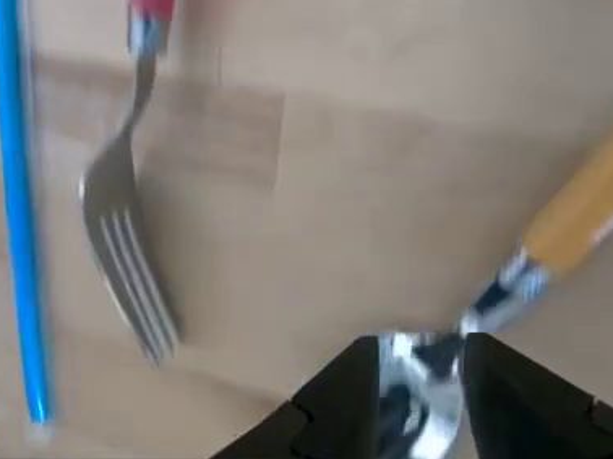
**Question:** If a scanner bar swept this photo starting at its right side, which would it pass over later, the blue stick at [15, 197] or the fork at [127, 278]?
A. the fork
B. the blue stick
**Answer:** B. the blue stick

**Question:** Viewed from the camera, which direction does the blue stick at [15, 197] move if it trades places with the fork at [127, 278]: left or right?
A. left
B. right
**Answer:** B. right

